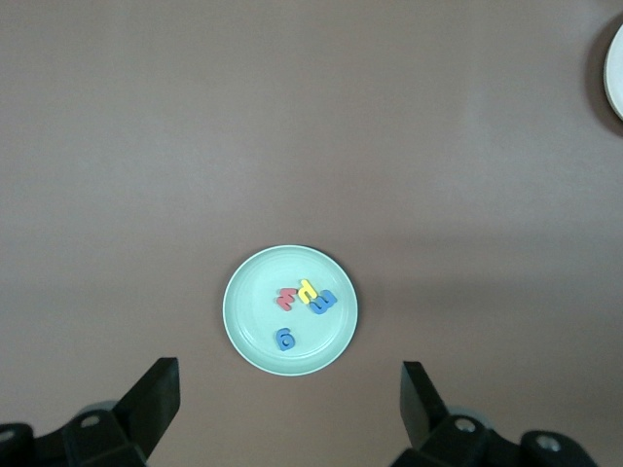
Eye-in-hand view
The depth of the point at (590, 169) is 0.568 m.
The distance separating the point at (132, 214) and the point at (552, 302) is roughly 0.663 m.
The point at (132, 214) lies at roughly 0.568 m from the camera.
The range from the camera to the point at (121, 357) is 0.589 m.
